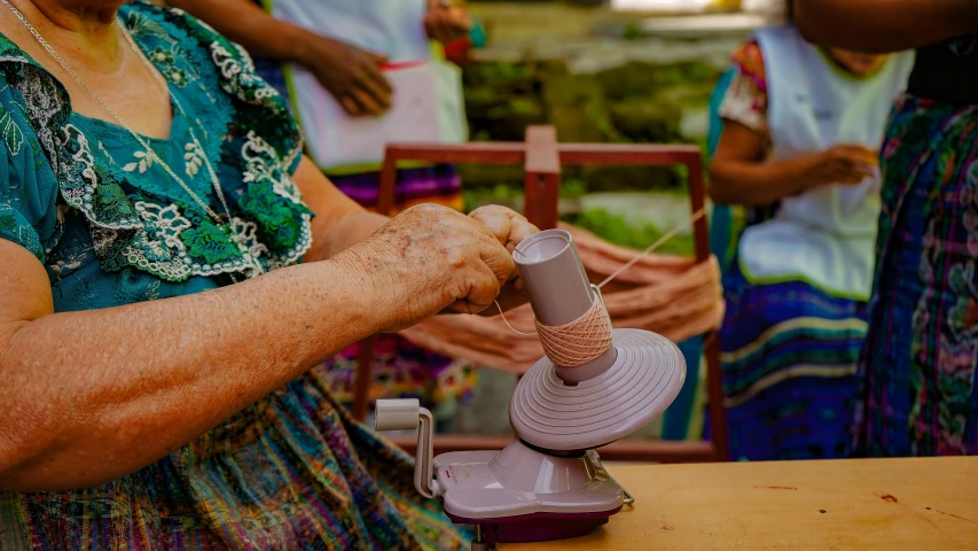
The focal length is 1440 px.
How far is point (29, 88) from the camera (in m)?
1.210
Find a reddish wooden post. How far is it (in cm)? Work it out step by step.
Position in the image: (709, 336)
Edges: (695, 157), (722, 460)
Size in the image = √((722 − 695)² + (460 − 157)²) = 304 px
True size ≈ 37.6 cm
Depth = focal length × true size ÷ size in the image = 1440 × 37.6 ÷ 304 = 178.1 cm
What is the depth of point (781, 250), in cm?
198.2
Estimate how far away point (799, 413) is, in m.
1.901
